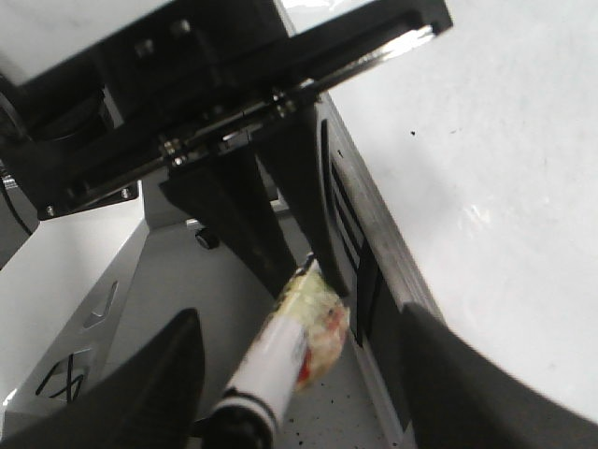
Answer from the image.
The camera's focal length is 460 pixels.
Input: Of point 106,274 and point 476,332, which one is farther from the camera?
Output: Point 106,274.
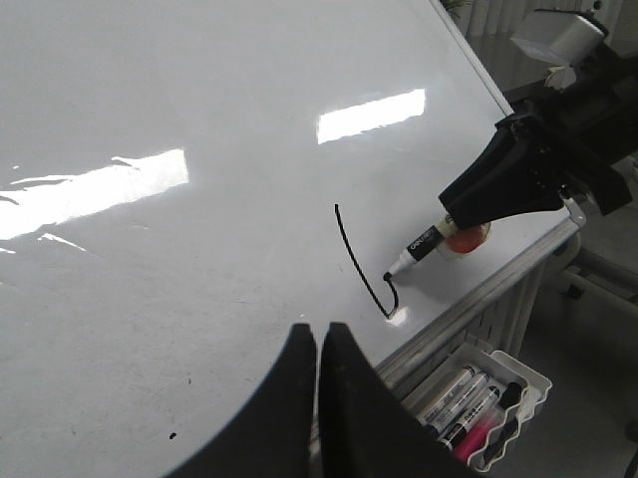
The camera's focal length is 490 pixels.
Input: Of point 42,169 and point 311,119, which one is farther from the camera?
Output: Point 311,119.
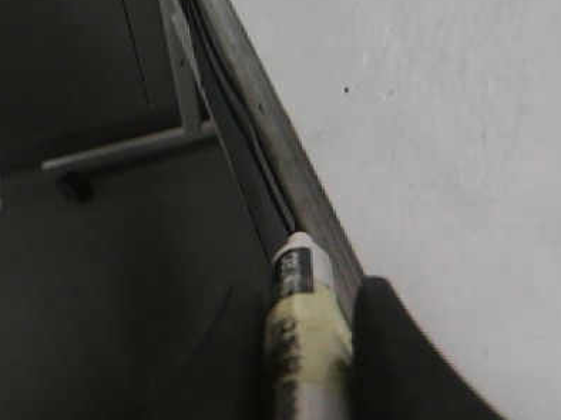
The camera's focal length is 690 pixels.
Input: Of point 225,205 and point 464,167, which one is farther from the camera?
Output: Point 225,205.
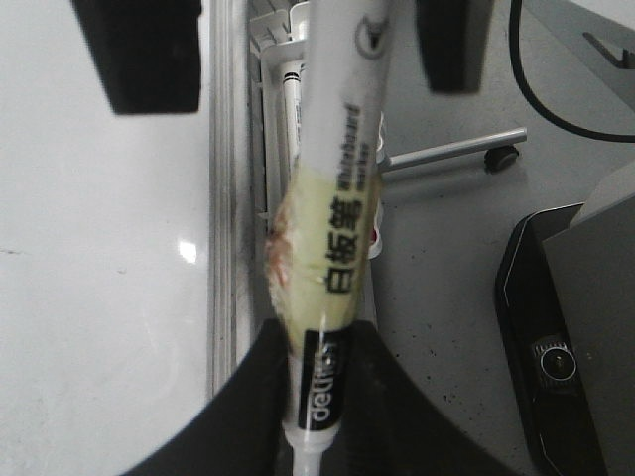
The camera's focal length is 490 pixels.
Input: Of point 116,146 and point 428,243, which one is farther from the camera?
Output: Point 428,243.
